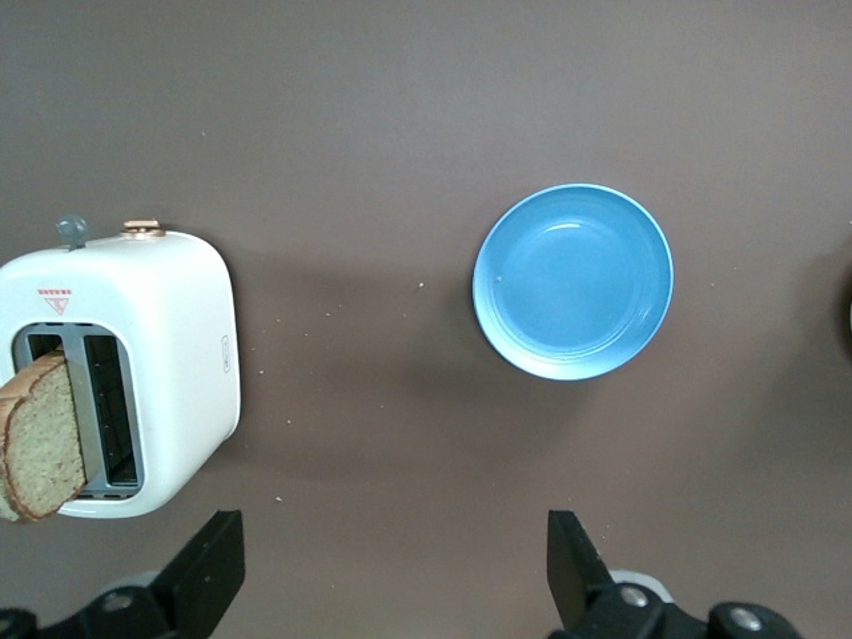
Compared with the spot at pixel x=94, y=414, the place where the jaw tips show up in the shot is lower.
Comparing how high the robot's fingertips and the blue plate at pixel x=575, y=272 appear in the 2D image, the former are lower.
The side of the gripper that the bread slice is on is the left.
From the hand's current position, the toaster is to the left.
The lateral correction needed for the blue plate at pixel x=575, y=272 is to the right.
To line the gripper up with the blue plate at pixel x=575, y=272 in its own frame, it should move 15.8 centimetres right and 8.4 centimetres up.
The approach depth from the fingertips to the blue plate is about 37.1 centimetres.
